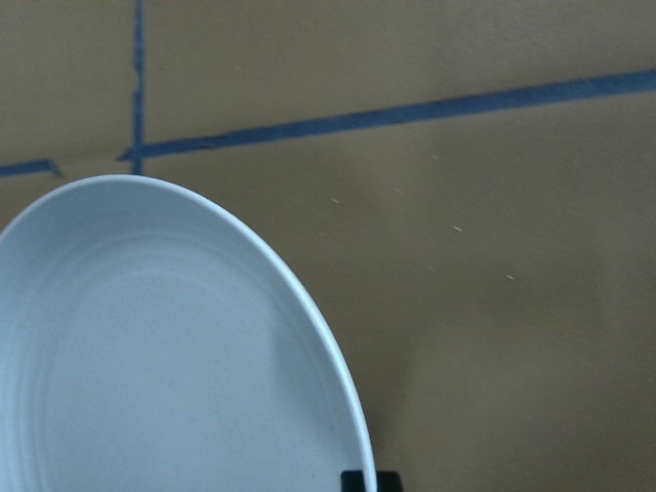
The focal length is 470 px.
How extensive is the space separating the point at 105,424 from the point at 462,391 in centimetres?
17.1

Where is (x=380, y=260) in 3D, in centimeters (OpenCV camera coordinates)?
(2.9, 0.9, 26.4)

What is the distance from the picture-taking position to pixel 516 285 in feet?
0.779

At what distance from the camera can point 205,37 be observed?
322mm

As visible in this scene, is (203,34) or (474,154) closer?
(474,154)

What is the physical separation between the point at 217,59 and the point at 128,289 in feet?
0.594

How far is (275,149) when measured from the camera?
29.5 centimetres

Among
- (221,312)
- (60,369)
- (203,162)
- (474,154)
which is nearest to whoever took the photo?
(221,312)

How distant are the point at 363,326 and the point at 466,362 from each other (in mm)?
57

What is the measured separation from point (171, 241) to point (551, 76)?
201 millimetres

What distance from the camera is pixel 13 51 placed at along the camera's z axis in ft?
1.297

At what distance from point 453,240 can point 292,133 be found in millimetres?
118

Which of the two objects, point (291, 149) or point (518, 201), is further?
point (291, 149)

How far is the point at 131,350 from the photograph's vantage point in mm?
206

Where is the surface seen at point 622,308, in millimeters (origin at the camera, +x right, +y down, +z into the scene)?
(137, 30, 221)

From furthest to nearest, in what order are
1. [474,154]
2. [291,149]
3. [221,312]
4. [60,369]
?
[291,149]
[474,154]
[60,369]
[221,312]

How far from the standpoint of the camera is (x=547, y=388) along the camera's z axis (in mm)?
228

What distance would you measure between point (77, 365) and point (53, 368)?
1.4 centimetres

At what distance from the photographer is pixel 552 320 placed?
0.230 metres

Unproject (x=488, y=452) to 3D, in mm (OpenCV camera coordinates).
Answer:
(79, 103, 234)

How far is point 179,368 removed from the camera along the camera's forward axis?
19.6cm

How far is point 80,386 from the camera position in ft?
0.712

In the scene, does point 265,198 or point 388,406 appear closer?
point 388,406
